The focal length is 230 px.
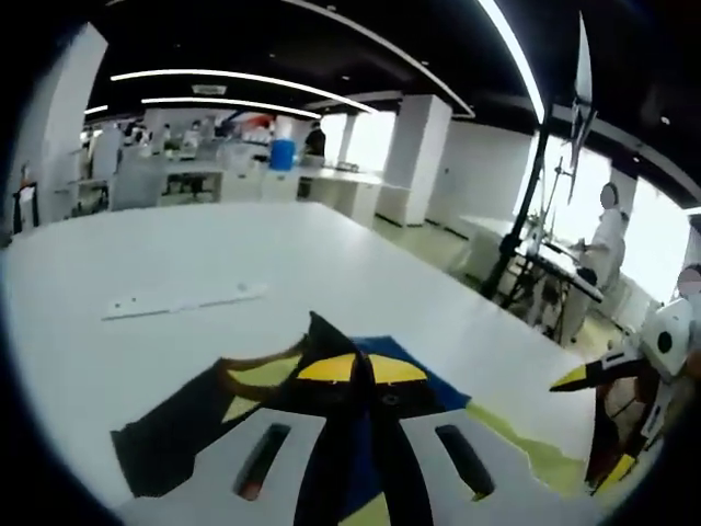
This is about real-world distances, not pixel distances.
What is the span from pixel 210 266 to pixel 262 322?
0.18m

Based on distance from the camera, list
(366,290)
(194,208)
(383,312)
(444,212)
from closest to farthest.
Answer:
(383,312) < (366,290) < (194,208) < (444,212)

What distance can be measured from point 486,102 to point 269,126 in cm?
513.5

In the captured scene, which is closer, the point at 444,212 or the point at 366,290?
the point at 366,290

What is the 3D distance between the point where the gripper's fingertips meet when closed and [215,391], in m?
0.17

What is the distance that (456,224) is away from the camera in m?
4.60

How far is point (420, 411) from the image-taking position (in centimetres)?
6.1

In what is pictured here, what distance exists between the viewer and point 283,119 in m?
5.24

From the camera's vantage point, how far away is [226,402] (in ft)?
0.54

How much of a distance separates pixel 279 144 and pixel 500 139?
13.644ft

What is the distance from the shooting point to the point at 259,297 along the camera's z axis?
33.7 centimetres

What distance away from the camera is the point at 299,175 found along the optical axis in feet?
7.36

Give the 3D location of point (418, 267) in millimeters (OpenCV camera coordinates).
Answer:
(152, 26, 588)

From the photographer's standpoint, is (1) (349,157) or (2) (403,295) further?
(1) (349,157)

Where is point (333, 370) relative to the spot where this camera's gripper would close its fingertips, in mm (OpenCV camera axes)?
(-9, -1, -30)

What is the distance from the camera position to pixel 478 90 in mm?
2856

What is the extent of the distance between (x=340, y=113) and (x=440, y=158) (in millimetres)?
3361

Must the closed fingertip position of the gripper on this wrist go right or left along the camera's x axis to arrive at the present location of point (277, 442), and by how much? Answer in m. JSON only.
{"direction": "left", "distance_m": 0.021}

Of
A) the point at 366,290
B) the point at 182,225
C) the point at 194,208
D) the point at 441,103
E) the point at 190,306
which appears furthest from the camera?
the point at 441,103

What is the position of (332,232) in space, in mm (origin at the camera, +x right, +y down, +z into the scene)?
(-82, -75, 695)

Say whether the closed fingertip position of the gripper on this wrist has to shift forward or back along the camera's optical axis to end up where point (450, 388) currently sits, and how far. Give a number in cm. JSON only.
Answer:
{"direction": "forward", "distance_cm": 11.3}

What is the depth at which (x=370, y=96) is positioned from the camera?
4.48 meters

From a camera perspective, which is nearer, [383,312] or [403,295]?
[383,312]

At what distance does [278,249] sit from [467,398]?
18.45 inches

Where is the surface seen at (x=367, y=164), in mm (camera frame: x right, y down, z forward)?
(188, -2291, 5435)

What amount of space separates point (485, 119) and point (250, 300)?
5.38 metres

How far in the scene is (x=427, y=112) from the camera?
360.5 cm
